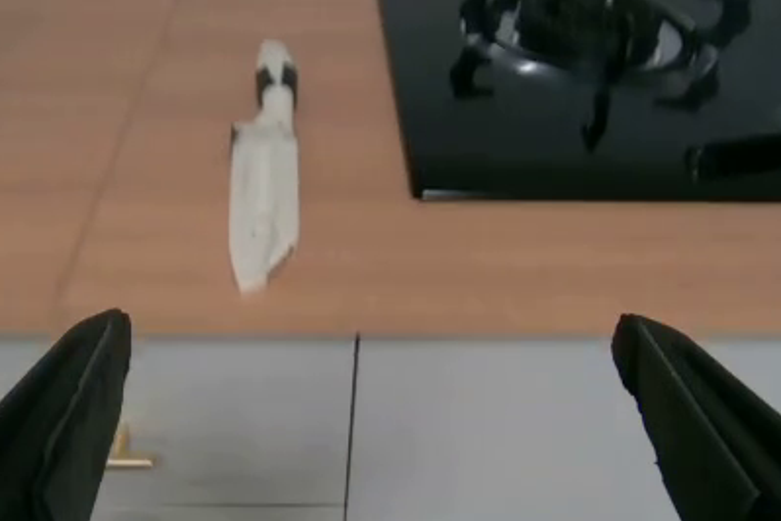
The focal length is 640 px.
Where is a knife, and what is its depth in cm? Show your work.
Pixel: (265, 173)
Opposite edges: (229, 166), (298, 166)
Size in the image = 298 - 229 = 69 px
Actual size ≈ 4.3 cm
Depth = focal length · actual size / size in the image = 640 · 4.3 / 69 = 39.9 cm
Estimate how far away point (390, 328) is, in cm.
33.9
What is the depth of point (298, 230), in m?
0.358
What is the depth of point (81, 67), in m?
0.499
